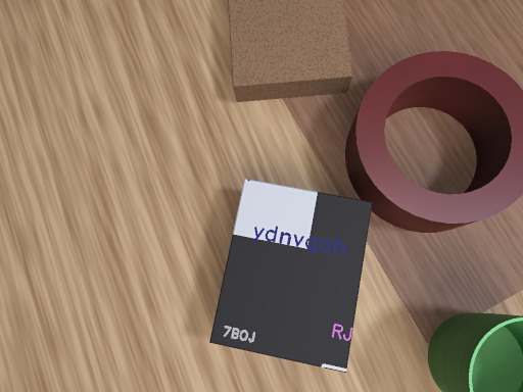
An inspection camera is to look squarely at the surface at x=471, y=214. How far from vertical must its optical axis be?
1 deg

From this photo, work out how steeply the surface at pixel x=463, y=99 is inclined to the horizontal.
90 deg

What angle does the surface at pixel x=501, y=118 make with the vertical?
0 deg

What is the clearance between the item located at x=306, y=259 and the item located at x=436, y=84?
0.006 meters

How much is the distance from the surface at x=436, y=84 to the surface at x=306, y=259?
0.143 meters

